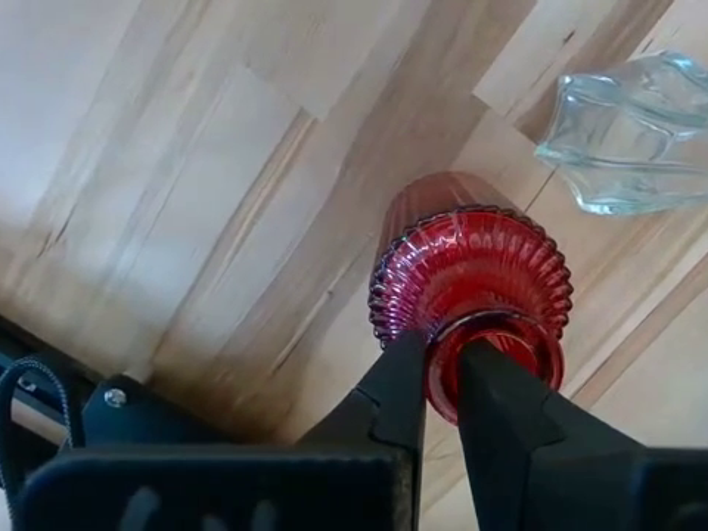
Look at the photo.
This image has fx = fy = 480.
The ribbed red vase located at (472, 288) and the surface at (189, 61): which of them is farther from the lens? The surface at (189, 61)
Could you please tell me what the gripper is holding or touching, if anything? A ribbed red glass vessel
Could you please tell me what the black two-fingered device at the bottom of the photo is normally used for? Gripping and picking up objects
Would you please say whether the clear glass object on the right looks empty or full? The clear glass object looks empty.
